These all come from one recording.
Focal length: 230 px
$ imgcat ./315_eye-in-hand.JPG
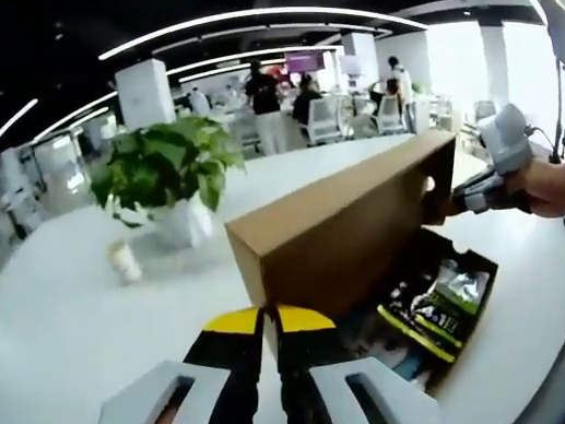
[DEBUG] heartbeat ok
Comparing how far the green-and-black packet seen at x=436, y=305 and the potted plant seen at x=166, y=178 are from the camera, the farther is the potted plant.
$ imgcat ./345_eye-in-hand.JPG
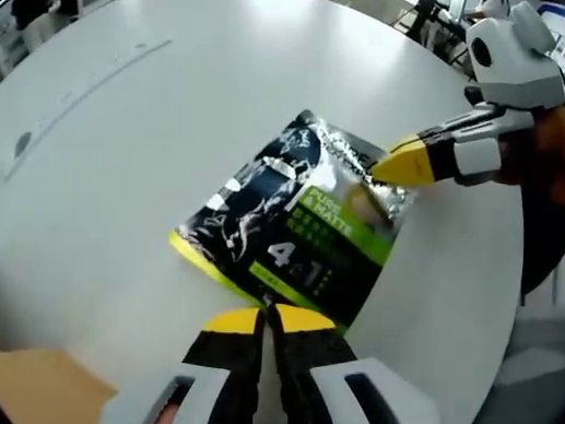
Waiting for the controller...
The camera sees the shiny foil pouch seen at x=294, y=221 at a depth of 15 cm.
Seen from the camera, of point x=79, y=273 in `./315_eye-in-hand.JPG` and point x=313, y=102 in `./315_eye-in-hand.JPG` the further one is point x=313, y=102 in `./315_eye-in-hand.JPG`.
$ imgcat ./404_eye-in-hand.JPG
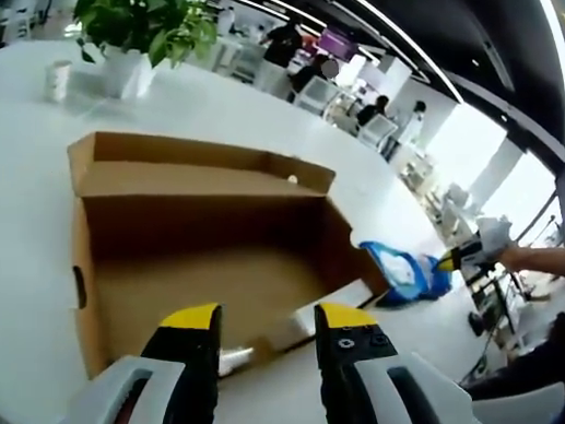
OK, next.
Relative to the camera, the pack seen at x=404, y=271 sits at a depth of 38 cm.
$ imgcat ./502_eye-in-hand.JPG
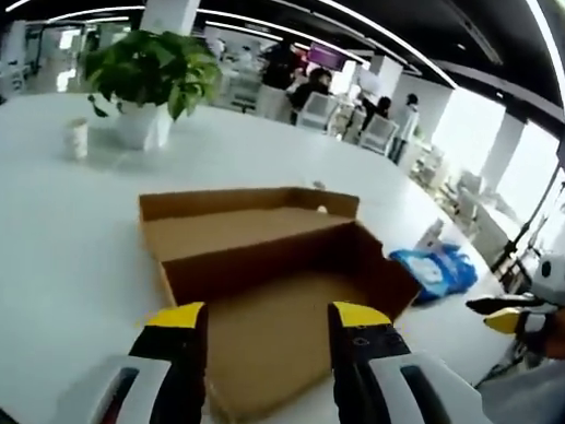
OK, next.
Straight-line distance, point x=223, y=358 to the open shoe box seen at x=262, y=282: 12 cm.
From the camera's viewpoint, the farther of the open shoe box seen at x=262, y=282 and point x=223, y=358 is the open shoe box seen at x=262, y=282.
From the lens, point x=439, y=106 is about 433 cm away.
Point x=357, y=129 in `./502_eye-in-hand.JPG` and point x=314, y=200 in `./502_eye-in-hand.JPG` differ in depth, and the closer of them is point x=314, y=200 in `./502_eye-in-hand.JPG`.
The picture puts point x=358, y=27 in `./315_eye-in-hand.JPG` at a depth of 445 cm.
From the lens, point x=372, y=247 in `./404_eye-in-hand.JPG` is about 38 cm away.
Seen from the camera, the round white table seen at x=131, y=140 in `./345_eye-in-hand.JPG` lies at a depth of 16 cm.
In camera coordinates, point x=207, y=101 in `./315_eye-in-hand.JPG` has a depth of 522 cm.
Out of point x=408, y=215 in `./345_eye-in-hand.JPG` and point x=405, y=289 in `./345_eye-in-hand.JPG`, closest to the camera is point x=405, y=289 in `./345_eye-in-hand.JPG`.
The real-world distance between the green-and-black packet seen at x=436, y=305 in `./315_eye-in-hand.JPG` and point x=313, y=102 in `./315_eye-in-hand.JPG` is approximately 270 cm.
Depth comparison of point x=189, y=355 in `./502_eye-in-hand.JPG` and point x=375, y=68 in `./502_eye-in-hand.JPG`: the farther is point x=375, y=68 in `./502_eye-in-hand.JPG`.
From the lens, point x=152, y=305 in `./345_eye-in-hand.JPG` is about 12 cm away.
